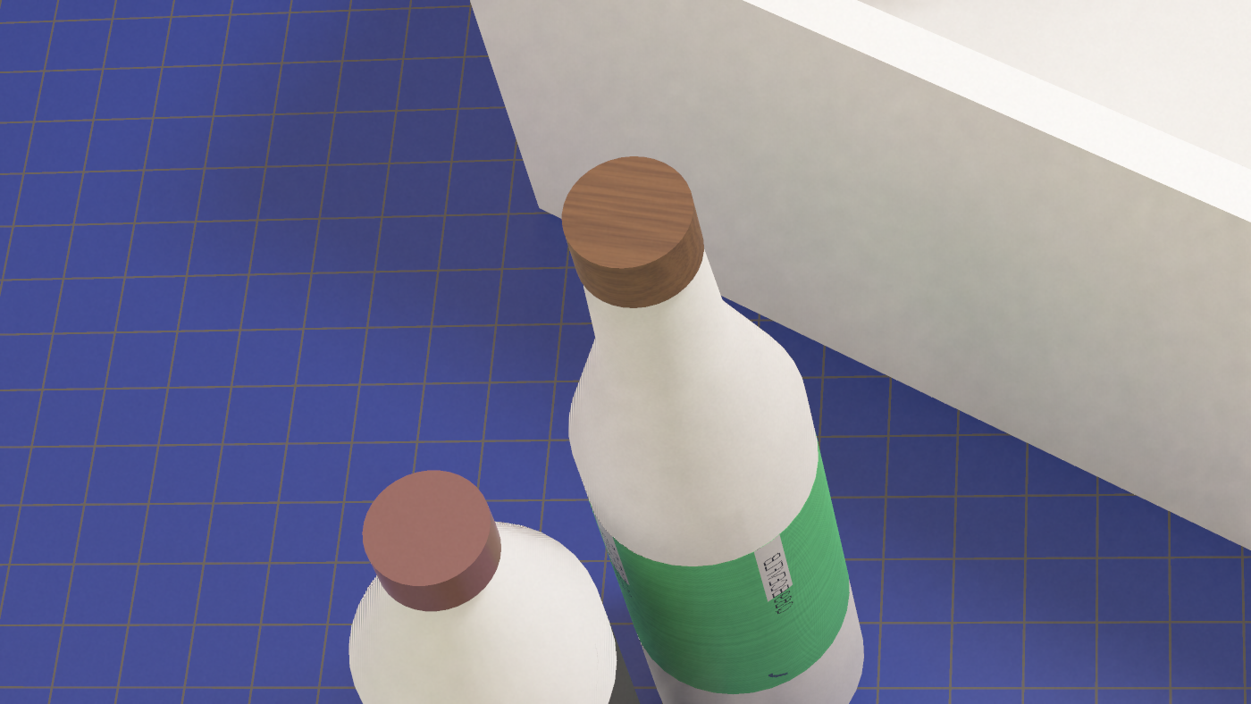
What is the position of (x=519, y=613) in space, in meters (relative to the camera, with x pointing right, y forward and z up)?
(-0.025, 0.787, -0.061)

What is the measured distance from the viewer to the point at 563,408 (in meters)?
1.000

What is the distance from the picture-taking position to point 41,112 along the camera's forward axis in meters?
1.090

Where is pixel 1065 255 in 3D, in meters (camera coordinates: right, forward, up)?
(0.113, 0.863, 0.025)

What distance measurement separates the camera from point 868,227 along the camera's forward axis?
3.005 ft

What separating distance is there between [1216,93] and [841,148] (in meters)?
0.179

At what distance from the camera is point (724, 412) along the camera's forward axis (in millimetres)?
798

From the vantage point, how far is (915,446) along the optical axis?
3.195 ft

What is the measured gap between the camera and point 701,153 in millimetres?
940

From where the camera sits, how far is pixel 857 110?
2.839ft

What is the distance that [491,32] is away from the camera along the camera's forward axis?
956mm

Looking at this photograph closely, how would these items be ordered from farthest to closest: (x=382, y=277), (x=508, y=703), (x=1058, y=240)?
(x=382, y=277), (x=1058, y=240), (x=508, y=703)

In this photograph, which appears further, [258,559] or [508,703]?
[258,559]

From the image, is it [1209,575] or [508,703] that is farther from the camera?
[1209,575]

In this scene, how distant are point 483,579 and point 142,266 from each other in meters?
0.316

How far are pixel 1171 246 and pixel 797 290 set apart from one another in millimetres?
172

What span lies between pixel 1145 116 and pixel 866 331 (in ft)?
0.388

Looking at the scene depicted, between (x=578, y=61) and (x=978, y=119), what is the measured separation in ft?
0.487

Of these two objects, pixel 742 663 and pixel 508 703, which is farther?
pixel 742 663

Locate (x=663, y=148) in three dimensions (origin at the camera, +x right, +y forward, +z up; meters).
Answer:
(0.011, 0.952, 0.058)

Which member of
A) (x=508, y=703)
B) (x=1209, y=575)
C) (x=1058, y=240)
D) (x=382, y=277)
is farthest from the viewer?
(x=382, y=277)

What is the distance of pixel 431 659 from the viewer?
786 millimetres

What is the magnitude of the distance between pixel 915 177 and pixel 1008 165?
4.0 centimetres
